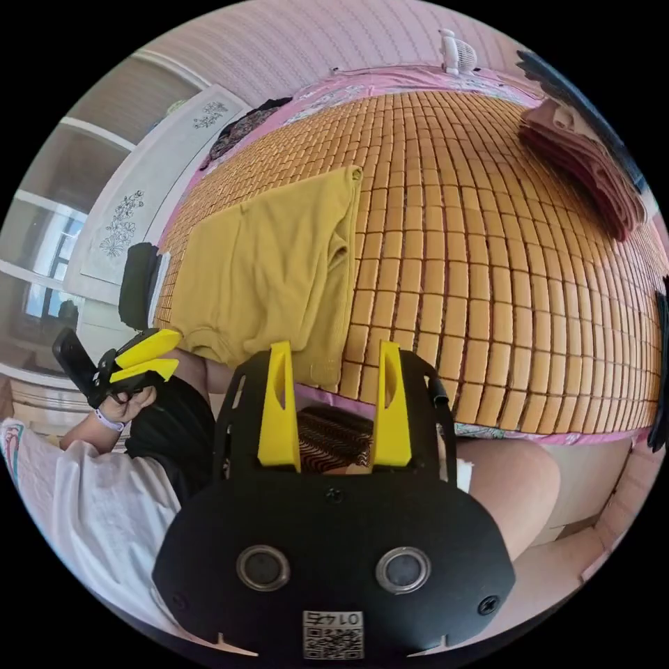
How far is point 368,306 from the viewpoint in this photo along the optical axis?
213 millimetres

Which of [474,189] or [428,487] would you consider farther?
[474,189]

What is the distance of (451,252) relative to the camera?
0.592ft

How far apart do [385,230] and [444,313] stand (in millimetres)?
126

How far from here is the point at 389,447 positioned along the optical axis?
2.44 inches

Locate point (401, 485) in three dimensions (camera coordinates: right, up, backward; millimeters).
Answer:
(19, -41, -45)

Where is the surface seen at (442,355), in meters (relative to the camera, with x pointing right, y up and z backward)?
(0.105, -0.013, -0.174)

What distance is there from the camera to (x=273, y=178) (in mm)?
355

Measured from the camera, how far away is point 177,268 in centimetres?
49.9

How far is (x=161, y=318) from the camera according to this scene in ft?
1.632

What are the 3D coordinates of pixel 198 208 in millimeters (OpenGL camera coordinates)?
(-543, 530, -558)

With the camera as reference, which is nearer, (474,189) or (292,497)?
(292,497)

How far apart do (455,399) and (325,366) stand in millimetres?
142

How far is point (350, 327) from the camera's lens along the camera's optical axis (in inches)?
8.64

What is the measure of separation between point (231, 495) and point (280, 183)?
0.501 m

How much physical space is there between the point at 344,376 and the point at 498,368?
163 mm

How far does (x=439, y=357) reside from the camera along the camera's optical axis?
0.175m

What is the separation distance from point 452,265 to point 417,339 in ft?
0.298

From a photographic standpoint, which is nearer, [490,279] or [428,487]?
[428,487]

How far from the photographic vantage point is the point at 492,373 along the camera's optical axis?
150 millimetres

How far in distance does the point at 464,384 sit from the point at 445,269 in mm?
120
